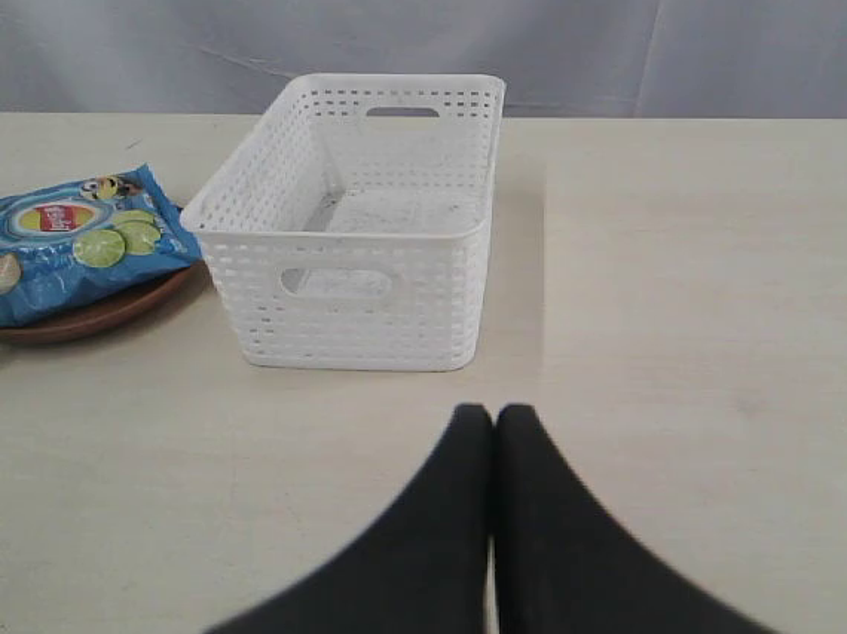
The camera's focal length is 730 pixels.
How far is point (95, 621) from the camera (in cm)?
28.2
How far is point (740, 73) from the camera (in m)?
0.967
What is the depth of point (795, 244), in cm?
48.5
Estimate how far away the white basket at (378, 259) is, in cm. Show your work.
Physical size ≈ 14.6 cm
Opposite edges: (183, 215), (489, 224)
Apparent size = √((489 − 183)² + (224 − 215)²) = 306 px
Depth = focal length × physical size / apparent size = 730 × 14.6 / 306 = 34.8 cm
